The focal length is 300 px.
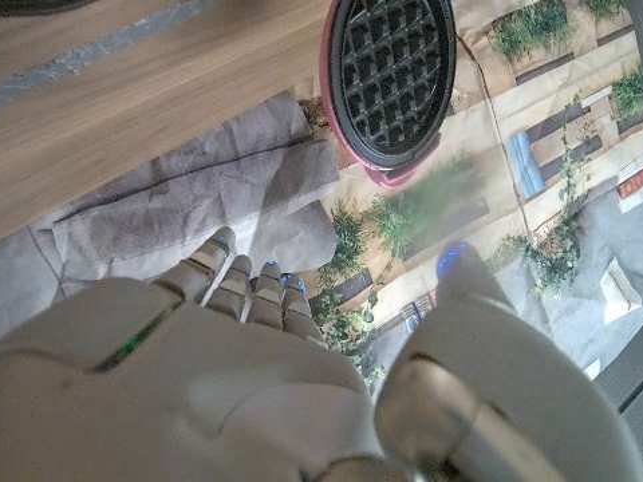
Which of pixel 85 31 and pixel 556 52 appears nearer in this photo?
pixel 85 31

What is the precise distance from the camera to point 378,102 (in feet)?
0.690

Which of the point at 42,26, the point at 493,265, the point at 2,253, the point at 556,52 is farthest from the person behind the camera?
the point at 556,52

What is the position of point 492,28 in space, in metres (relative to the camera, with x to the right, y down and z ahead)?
(0.332, -0.386, 0.637)

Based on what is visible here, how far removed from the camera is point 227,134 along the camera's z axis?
1.545 feet

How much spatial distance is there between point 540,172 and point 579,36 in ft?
0.992

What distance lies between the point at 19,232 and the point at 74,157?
191 mm

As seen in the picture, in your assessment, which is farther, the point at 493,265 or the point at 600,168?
the point at 600,168

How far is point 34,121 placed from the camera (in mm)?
204

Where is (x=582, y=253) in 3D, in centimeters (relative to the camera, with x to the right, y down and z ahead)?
(56.4, 2.8, 71.1)

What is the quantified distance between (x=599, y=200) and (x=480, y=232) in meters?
0.360

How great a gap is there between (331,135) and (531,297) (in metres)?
0.513

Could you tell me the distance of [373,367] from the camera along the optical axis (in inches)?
21.05

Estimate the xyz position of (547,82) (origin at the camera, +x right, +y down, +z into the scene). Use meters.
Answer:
(0.466, -0.306, 0.684)

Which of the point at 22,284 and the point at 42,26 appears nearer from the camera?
the point at 42,26

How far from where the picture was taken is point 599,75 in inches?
29.47

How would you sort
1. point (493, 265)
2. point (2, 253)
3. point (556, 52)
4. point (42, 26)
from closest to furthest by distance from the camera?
1. point (42, 26)
2. point (2, 253)
3. point (493, 265)
4. point (556, 52)

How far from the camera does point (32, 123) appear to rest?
8.09 inches

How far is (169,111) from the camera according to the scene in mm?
321

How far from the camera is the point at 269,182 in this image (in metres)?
0.504

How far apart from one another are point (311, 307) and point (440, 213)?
0.972ft

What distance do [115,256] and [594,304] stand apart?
37.40 inches

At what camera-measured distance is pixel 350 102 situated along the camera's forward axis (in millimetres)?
199
